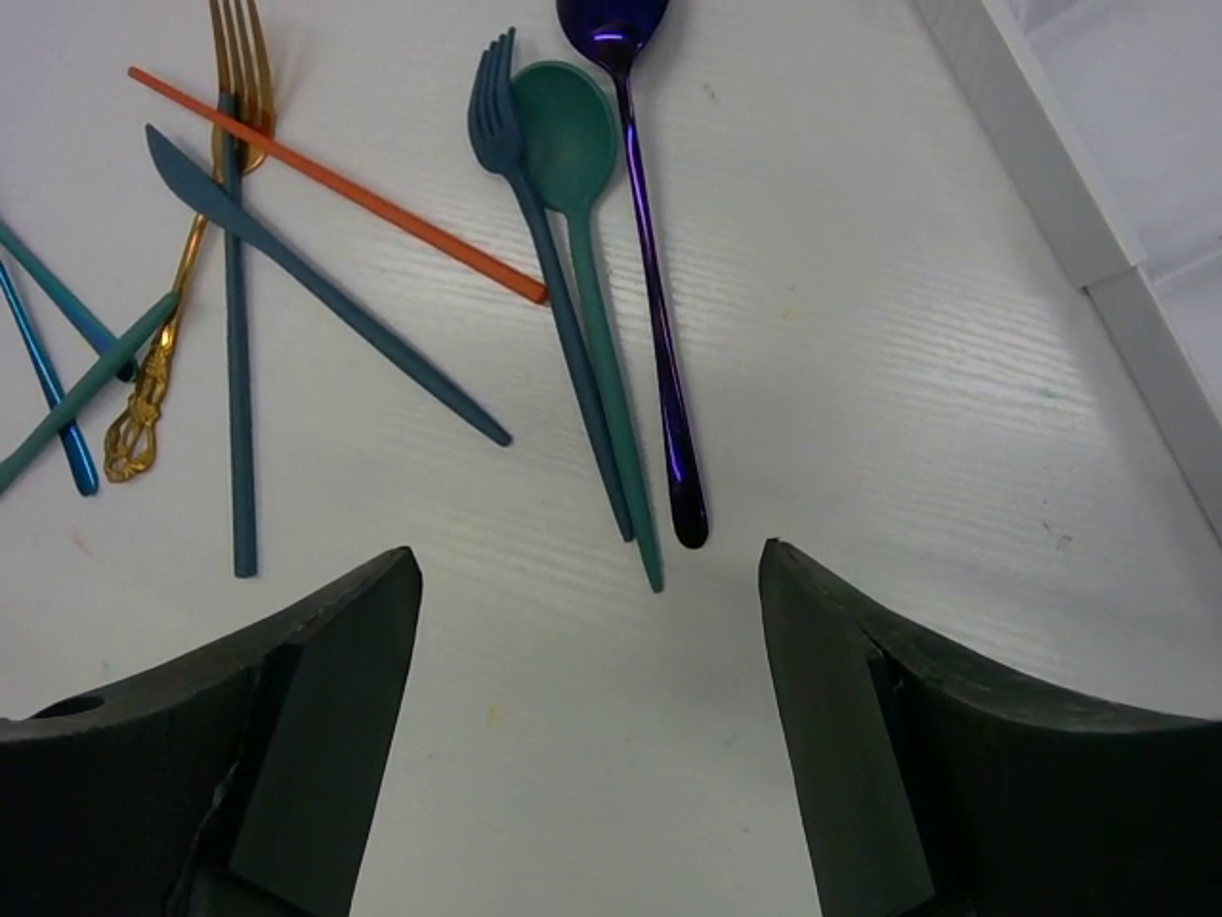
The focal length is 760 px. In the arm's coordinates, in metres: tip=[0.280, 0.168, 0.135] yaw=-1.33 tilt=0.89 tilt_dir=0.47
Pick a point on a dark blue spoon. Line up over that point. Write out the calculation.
Dark blue spoon: pixel (617, 33)
Going straight down, the gripper lands at: (683, 516)
Error right in the picture ≈ -0.016 m
Error up in the picture ≈ 0.150 m
Picture right, in the arm's axes = (cos(yaw), sin(yaw)) = (cos(-1.33), sin(-1.33)) = (0.238, -0.971)
Picture up, in the arm's axes = (-sin(yaw), cos(yaw)) = (0.971, 0.238)
Move = error right × picture right + error up × picture up = -0.016 × (0.238, -0.971) + 0.150 × (0.971, 0.238) = (0.142, 0.051) m
Target = tip + move = (0.280, 0.168) + (0.142, 0.051) = (0.422, 0.219) m
Length of the move = √(0.142² + 0.051²) = 0.151 m
Lined up to begin with (within 0.02 m)? 0.151 ≥ 0.02, so no
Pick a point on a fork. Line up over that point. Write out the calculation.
Fork: pixel (499, 144)
Going straight down, the gripper lands at: (683, 516)
Error right in the picture ≈ -0.056 m
Error up in the picture ≈ 0.121 m
Picture right, in the arm's axes = (cos(yaw), sin(yaw)) = (cos(-1.33), sin(-1.33)) = (0.238, -0.971)
Picture up, in the arm's axes = (-sin(yaw), cos(yaw)) = (0.971, 0.238)
Move = error right × picture right + error up × picture up = -0.056 × (0.238, -0.971) + 0.121 × (0.971, 0.238) = (0.104, 0.083) m
Target = tip + move = (0.280, 0.168) + (0.104, 0.083) = (0.384, 0.251) m
Length of the move = √(0.104² + 0.083²) = 0.133 m
Lined up to begin with (within 0.02 m)? 0.133 ≥ 0.02, so no
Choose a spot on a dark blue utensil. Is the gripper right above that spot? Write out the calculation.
Dark blue utensil: pixel (73, 444)
Going straight down, the gripper lands at: (683, 516)
Error right in the picture ≈ -0.263 m
Error up in the picture ≈ 0.027 m
Picture right, in the arm's axes = (cos(yaw), sin(yaw)) = (cos(-1.33), sin(-1.33)) = (0.238, -0.971)
Picture up, in the arm's axes = (-sin(yaw), cos(yaw)) = (0.971, 0.238)
Move = error right × picture right + error up × picture up = -0.263 × (0.238, -0.971) + 0.027 × (0.971, 0.238) = (-0.036, 0.262) m
Target = tip + move = (0.280, 0.168) + (-0.036, 0.262) = (0.244, 0.430) m
Length of the move = √((-0.036)² + 0.262²) = 0.264 m
Lined up (within 0.02 m)? 0.264 ≥ 0.02, so no
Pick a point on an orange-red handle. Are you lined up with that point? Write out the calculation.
Orange-red handle: pixel (401, 218)
Going straight down, the gripper lands at: (683, 516)
Error right in the picture ≈ -0.099 m
Error up in the picture ≈ 0.105 m
Picture right, in the arm's axes = (cos(yaw), sin(yaw)) = (cos(-1.33), sin(-1.33)) = (0.238, -0.971)
Picture up, in the arm's axes = (-sin(yaw), cos(yaw)) = (0.971, 0.238)
Move = error right × picture right + error up × picture up = -0.099 × (0.238, -0.971) + 0.105 × (0.971, 0.238) = (0.078, 0.121) m
Target = tip + move = (0.280, 0.168) + (0.078, 0.121) = (0.358, 0.289) m
Length of the move = √(0.078² + 0.121²) = 0.144 m
Lined up (within 0.02 m)? 0.144 ≥ 0.02, so no
